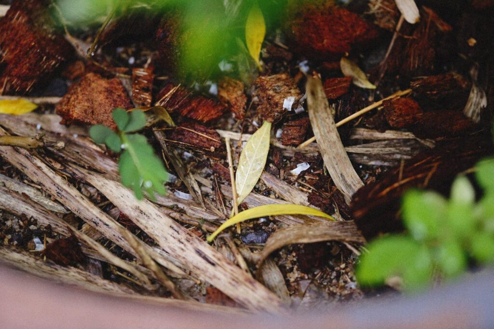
A straight line from the reddish bark piece at (x=93, y=101) to the wood chip at (x=330, y=140) would be 133 mm long.
The Euclidean distance from the splintered wood piece at (x=187, y=247) to the spot at pixel (x=486, y=58) measures 187 mm.
Looking through the camera, the small green plant at (x=132, y=153) is about 219 mm away.
Along the camera's viewing axis, the dried plant stem at (x=361, y=112) is 256 mm out.
The wood chip at (x=330, y=140) has a depth from the camera of 247 mm.
From the viewpoint of this photo, the reddish bark piece at (x=93, y=101) is 255 mm away.
The distance between the camera and the yellow fallen leaf at (x=268, y=212) comes out to 234 mm.
